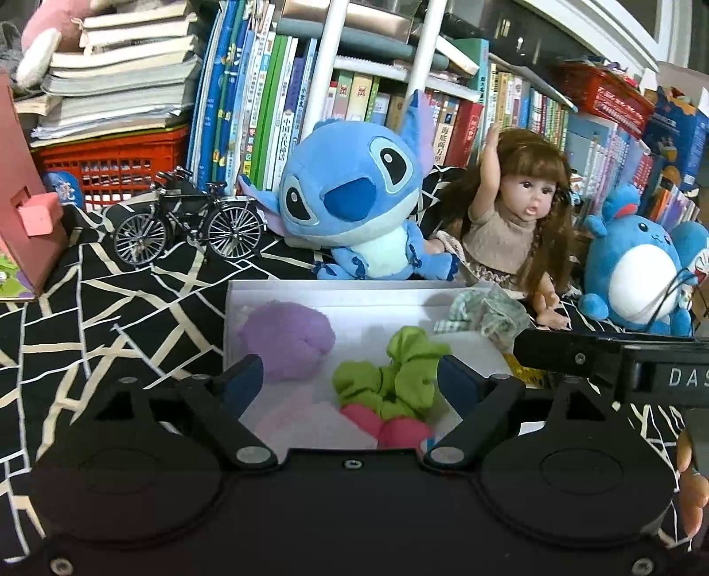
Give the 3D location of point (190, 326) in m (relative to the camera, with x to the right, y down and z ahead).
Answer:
(-0.145, 0.042, 0.270)

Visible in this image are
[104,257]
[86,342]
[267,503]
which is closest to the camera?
[267,503]

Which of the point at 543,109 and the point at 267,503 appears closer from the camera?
the point at 267,503

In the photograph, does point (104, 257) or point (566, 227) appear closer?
point (104, 257)

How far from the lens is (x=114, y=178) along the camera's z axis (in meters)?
0.314

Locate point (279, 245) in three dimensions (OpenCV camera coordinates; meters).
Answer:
(-0.093, -0.044, 0.420)

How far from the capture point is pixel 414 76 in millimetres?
333

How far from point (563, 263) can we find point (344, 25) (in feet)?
1.361

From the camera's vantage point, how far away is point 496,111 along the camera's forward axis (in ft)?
1.455

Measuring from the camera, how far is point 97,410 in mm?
62

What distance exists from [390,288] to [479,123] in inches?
10.96

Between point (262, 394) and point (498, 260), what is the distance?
1.073ft

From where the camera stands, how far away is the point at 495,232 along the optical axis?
0.387 m

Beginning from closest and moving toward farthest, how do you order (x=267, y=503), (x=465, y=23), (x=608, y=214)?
(x=267, y=503), (x=465, y=23), (x=608, y=214)

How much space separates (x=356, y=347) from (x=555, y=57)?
78.6 centimetres

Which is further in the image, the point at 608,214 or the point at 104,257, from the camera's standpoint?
the point at 608,214

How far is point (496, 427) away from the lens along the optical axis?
6.6 cm

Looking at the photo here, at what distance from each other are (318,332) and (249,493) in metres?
0.217

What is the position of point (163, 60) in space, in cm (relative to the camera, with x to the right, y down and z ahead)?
(-19.6, -22.9, 24.6)

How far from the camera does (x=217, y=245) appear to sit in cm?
36.3

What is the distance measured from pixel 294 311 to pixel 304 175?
125 millimetres

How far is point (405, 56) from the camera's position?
0.340 meters

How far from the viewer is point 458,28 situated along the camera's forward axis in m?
0.367
